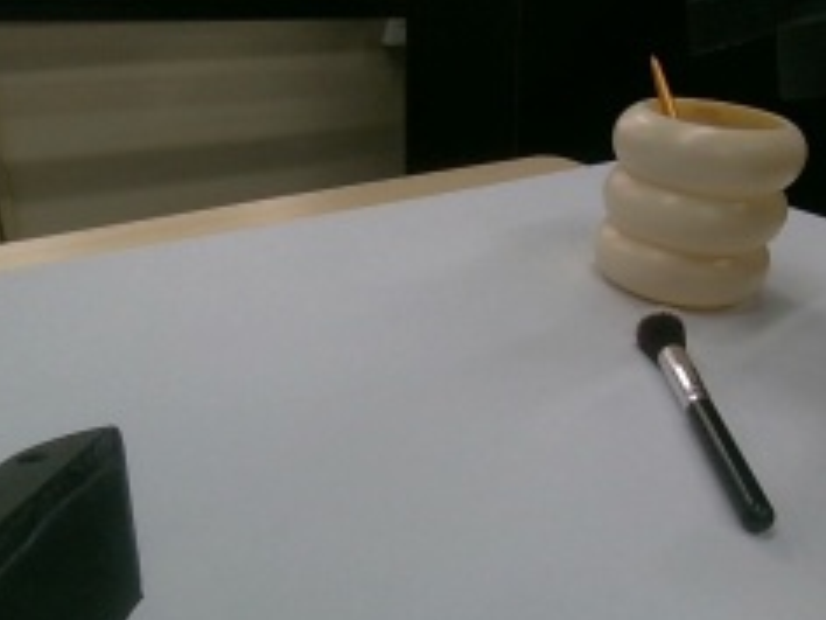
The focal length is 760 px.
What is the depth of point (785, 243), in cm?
54.5
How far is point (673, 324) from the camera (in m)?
0.38
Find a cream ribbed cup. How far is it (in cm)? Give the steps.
Position in the image: (712, 162)
Opposite edges: (608, 189), (784, 217)
Span in pixels = √((784 - 608)² + (217 - 189)²) = 178 px
Physical span ≈ 9.6 cm
Distance = focal length × physical span / span in pixels = 760 × 9.6 / 178 = 41.0 cm
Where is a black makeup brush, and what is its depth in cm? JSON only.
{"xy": [659, 331], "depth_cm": 37.4}
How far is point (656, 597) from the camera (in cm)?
24.1
